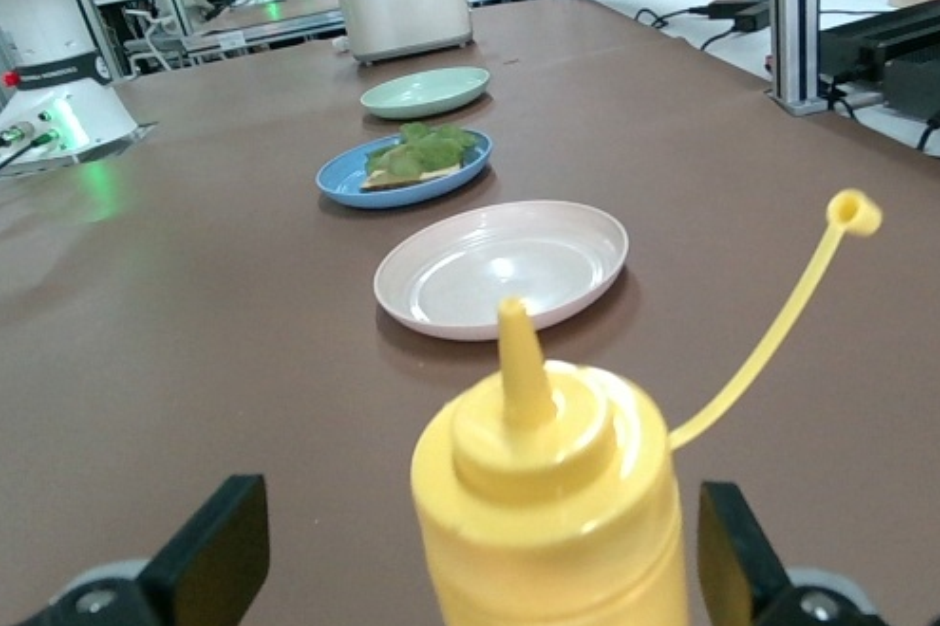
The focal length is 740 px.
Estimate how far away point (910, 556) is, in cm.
31.0
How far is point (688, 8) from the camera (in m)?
1.526
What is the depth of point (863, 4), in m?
1.298
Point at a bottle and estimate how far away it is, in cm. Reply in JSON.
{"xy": [544, 482], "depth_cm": 15.0}
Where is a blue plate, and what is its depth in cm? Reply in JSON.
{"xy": [340, 179], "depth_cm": 82.7}
